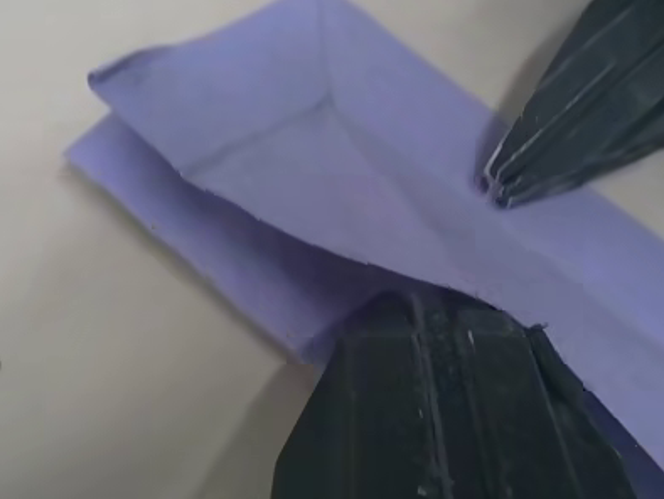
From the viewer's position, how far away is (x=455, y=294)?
0.083 meters

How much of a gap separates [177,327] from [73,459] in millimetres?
23

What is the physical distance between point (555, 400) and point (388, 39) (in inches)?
3.94

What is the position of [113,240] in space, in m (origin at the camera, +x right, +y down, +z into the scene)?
(-0.033, -0.001, 0.103)

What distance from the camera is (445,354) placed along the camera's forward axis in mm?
69

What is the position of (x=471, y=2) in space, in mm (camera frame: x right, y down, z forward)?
(31, -56, 148)

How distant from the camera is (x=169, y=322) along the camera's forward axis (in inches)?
3.91

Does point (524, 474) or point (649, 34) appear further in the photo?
point (649, 34)

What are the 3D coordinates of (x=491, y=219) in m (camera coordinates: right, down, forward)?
(0.028, -0.005, 0.115)

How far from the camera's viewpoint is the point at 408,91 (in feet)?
0.423

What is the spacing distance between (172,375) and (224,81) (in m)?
0.051

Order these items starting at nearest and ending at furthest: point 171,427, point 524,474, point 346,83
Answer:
point 524,474 → point 171,427 → point 346,83

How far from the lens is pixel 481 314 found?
7.6 centimetres

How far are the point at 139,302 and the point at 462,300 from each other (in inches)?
1.92

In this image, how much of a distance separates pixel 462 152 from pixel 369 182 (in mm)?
21

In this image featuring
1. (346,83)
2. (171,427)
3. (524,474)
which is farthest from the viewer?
(346,83)

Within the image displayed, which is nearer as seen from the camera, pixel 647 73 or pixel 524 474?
pixel 524 474

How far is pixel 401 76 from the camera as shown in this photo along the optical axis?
132 mm

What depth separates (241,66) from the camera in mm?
120

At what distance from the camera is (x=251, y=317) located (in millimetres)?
98

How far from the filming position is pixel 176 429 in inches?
3.52

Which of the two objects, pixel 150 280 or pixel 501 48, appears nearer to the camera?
pixel 150 280

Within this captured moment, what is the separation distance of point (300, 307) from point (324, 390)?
30mm
